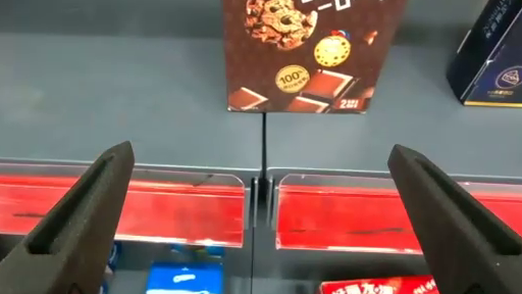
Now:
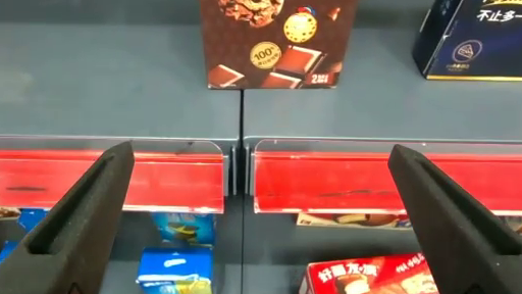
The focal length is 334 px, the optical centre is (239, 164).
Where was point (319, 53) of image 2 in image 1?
[351, 78]
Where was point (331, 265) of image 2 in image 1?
[346, 285]
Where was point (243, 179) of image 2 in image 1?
[264, 212]
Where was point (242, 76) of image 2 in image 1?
[265, 99]
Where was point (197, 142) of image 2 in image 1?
[217, 174]
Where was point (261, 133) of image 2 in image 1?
[285, 163]
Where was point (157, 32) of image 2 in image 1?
[174, 46]
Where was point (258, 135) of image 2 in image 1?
[282, 166]
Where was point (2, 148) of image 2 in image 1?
[9, 173]
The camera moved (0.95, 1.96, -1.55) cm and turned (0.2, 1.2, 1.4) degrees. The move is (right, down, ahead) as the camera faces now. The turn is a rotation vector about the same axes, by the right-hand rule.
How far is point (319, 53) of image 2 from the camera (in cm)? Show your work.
Same point in image 1: (351, 78)
Lens distortion: small
Without the rotation = (351, 78) rotated by (-0.2, -1.2, -1.4) degrees = (341, 77)
Shift in y = 77 - 53 = 24 px
Pixels from centre = 77 - 164 = -87 px
Depth = (focal length * move down - pixels from centre * move ahead) / shift = (334 * 1.96 - (-87) * (-1.55)) / 24 = (654.64 - 134.85) / 24 = 519.79 / 24 = 21.7 cm
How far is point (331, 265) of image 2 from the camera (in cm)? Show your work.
Same point in image 1: (346, 285)
Lens distortion: small
Without the rotation = (346, 285) rotated by (-0.2, -1.2, -1.4) degrees = (341, 283)
Shift in y = 283 - 265 = 18 px
Pixels from centre = 283 - 164 = 119 px
Depth = (focal length * move down - pixels from centre * move ahead) / shift = (334 * 1.96 - 119 * (-1.55)) / 18 = (654.64 - (-184.45)) / 18 = 839.09 / 18 = 46.6 cm
